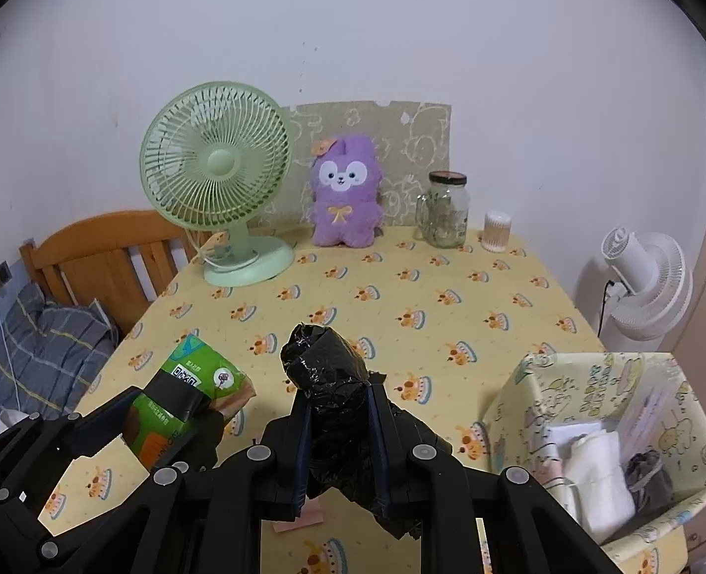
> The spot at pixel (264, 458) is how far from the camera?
6.8 centimetres
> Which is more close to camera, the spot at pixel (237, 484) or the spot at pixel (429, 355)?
the spot at pixel (237, 484)
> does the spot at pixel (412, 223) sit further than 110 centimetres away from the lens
nope
